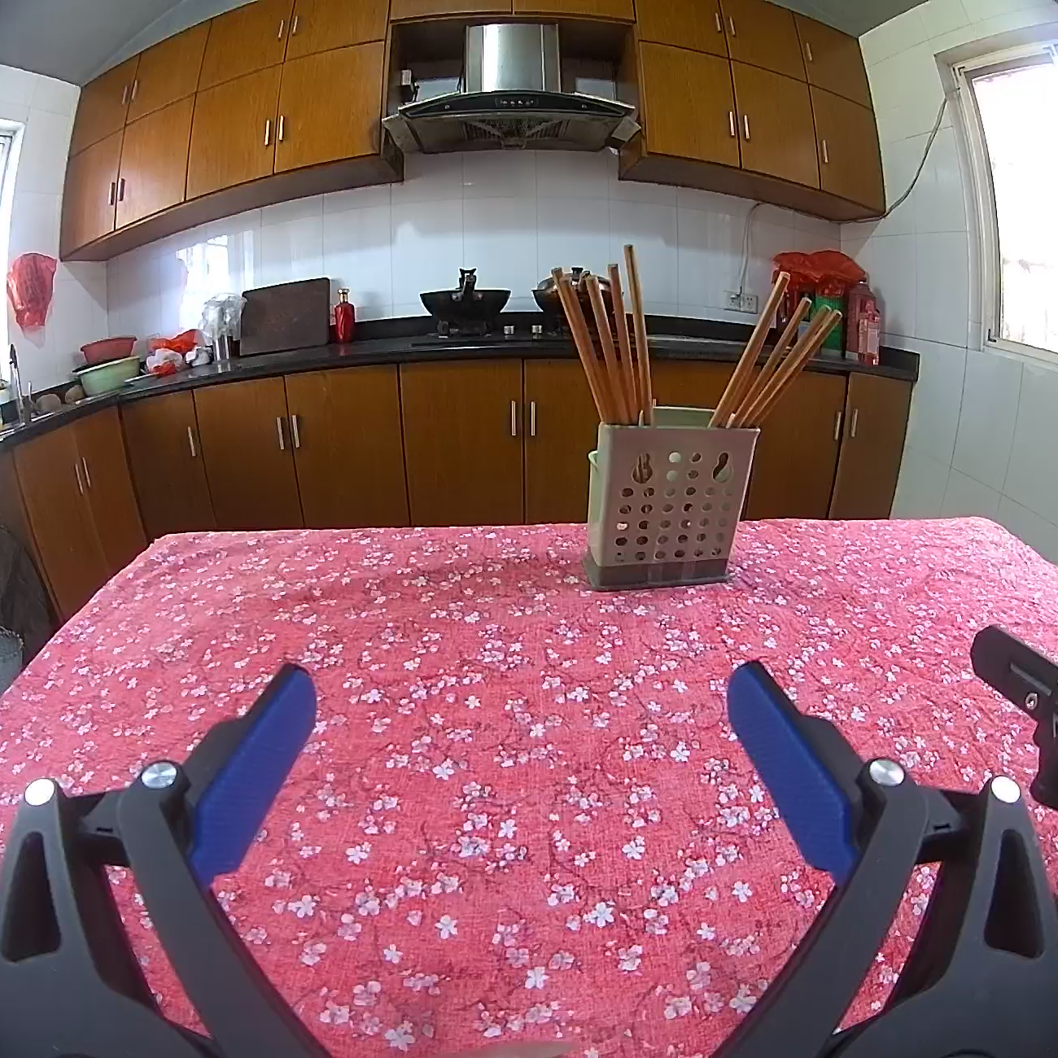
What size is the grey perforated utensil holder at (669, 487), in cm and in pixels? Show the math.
Real span ~ 15.2 cm
Opposite edges: (667, 585), (676, 408)
Apparent span = sqrt((676 - 667)**2 + (585 - 408)**2) = 177 px
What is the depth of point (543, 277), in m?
1.811
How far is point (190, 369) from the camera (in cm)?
169.7
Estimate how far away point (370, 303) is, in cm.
181.6
